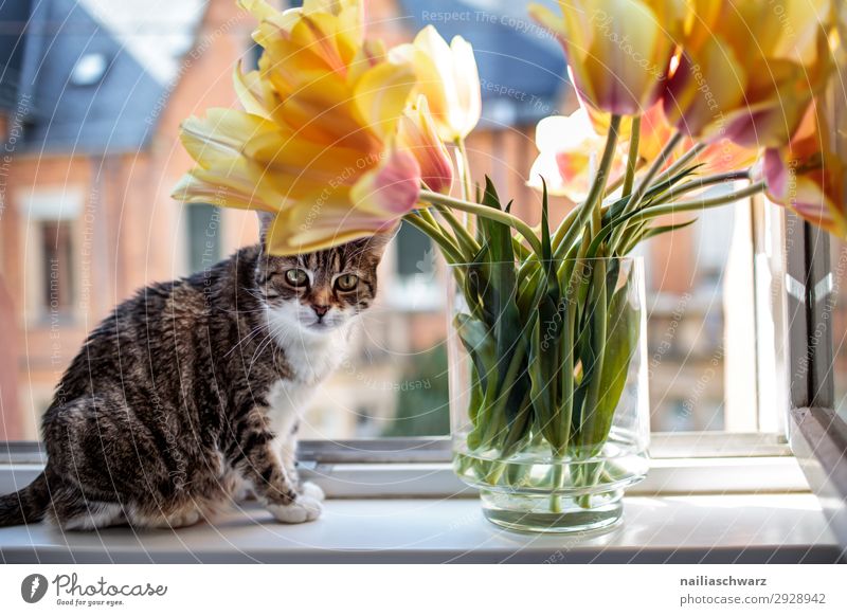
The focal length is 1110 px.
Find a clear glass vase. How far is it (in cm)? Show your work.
Position in the image: (550, 391)
Edge pixels: (543, 266), (554, 530)
Size in the image = sqrt((554 - 543)**2 + (530 - 266)**2) = 264 px
Physical size ~ 23.4 cm
Distance = focal length * physical size / size in the image = 1110 * 23.4 / 264 = 98.4 cm
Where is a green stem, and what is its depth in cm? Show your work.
Position in the image: (593, 192)
Edge pixels: (560, 257), (619, 116)
Size in the image = sqrt((619 - 560)**2 + (257 - 116)**2) = 153 px
Physical size ~ 12.9 cm
Distance = focal length * physical size / size in the image = 1110 * 12.9 / 153 = 93.6 cm
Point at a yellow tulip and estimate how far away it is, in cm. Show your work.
Position in the image: (446, 80)
Edge pixels: (424, 29), (467, 134)
Size in the image = sqrt((467 - 424)**2 + (134 - 29)**2) = 113 px
Physical size ~ 10.0 cm
Distance = focal length * physical size / size in the image = 1110 * 10.0 / 113 = 98.2 cm
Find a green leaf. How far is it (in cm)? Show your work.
Position in the image: (614, 362)
Edge pixels: (599, 445), (627, 284)
Size in the image = sqrt((627 - 599)**2 + (445 - 284)**2) = 163 px
Physical size ~ 14.4 cm
Distance = focal length * physical size / size in the image = 1110 * 14.4 / 163 = 98.1 cm
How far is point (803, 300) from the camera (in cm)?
108.3
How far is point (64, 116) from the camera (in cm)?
121.5
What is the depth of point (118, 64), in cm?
117.6
